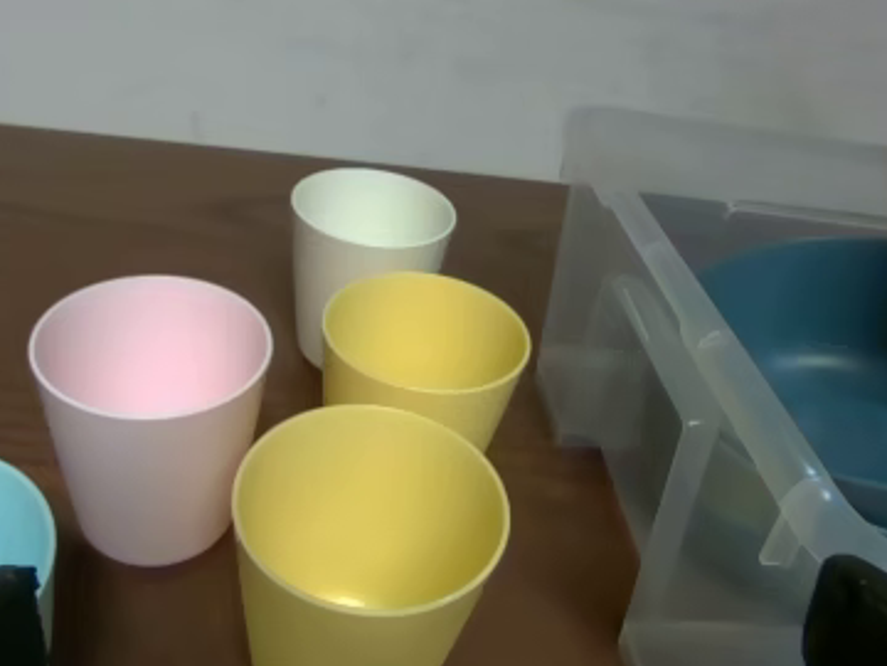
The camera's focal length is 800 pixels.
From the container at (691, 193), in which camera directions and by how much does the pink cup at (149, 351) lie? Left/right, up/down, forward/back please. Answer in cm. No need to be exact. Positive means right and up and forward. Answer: -23, -7, -9
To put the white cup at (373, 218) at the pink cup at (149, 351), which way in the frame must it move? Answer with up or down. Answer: down
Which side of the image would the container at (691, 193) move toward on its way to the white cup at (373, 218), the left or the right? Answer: left
